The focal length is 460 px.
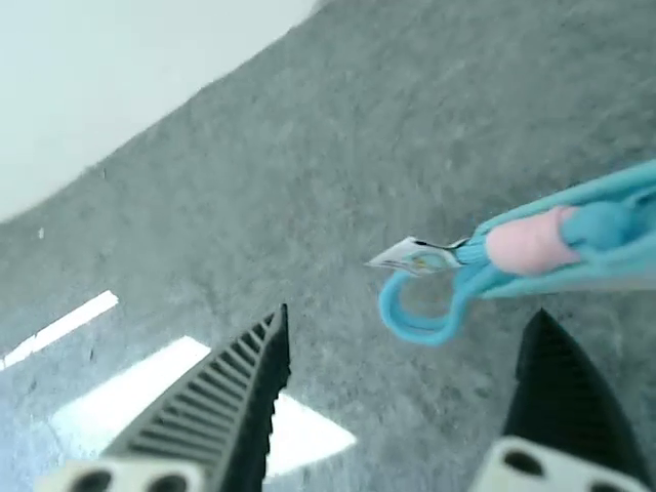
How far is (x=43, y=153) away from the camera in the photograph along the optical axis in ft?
1.654

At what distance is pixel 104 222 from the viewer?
44.6 cm

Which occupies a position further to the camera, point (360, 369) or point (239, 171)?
point (239, 171)

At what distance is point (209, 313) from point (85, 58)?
27.8cm

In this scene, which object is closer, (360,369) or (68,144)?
(360,369)

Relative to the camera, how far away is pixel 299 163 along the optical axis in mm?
381

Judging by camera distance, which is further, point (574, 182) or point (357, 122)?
point (357, 122)

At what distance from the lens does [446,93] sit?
35.2cm

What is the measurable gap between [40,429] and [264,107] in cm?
34.1

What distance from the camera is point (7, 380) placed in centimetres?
42.9

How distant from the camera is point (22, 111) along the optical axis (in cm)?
46.3

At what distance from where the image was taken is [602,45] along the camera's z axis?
0.320m

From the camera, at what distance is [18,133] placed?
48.1cm

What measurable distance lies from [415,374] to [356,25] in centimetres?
29.8

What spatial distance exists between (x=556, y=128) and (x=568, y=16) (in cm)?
9.3

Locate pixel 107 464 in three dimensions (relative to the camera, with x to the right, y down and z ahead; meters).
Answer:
(-0.035, 0.034, 0.073)

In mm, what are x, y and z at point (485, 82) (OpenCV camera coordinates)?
(116, -123, 344)

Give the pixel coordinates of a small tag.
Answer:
(410,257)
